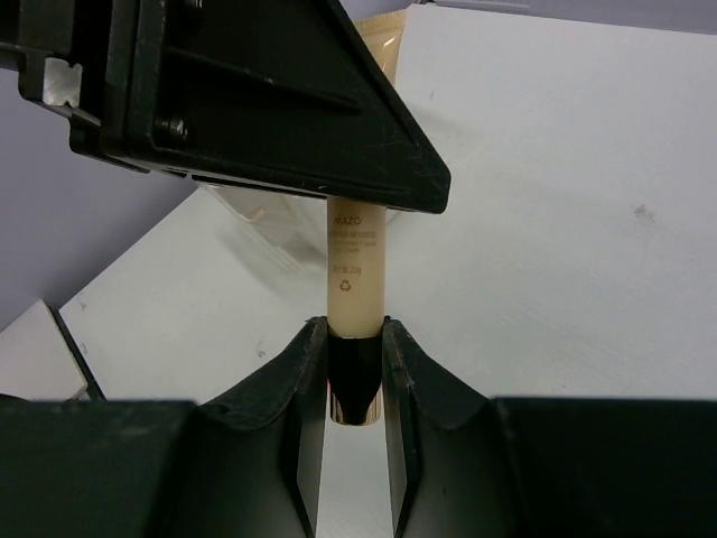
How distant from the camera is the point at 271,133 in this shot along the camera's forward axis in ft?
0.352

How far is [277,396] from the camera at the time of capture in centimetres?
8.2

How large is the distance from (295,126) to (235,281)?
0.382 m

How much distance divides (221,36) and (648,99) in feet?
1.588

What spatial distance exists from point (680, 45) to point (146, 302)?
2.131 ft

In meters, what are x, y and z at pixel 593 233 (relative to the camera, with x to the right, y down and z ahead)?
(0.201, -0.028, 0.370)

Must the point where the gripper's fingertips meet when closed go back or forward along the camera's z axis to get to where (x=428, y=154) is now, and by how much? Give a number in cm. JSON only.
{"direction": "back", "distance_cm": 2.7}

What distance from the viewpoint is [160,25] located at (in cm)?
8.9

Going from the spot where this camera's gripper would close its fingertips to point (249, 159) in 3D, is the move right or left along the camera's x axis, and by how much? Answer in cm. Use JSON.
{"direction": "left", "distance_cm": 2.5}

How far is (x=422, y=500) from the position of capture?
0.194 ft

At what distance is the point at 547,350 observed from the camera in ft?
1.072

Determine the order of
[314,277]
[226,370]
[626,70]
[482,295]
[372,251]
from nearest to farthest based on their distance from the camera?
1. [372,251]
2. [482,295]
3. [226,370]
4. [314,277]
5. [626,70]

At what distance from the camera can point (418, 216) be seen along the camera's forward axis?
444 millimetres

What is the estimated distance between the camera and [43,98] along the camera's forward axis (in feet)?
0.282

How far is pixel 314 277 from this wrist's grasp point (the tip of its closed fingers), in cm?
29.4

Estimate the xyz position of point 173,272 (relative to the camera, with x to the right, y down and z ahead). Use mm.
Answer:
(-212, 7, 513)

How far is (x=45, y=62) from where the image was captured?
0.284 feet

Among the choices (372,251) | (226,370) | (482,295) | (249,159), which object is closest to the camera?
(249,159)

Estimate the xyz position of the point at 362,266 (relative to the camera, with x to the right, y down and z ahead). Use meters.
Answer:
(0.002, 0.000, 0.133)

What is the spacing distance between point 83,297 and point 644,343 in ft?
1.933

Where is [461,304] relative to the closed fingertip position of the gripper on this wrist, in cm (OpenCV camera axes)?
(8.9, 1.0, 22.2)

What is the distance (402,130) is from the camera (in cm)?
11.9

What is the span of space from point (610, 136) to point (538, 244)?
0.148 m

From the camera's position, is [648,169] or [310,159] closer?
[310,159]

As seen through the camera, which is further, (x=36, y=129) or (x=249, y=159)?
(x=36, y=129)

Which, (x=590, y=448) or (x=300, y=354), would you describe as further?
(x=300, y=354)

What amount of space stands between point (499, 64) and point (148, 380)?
0.543m
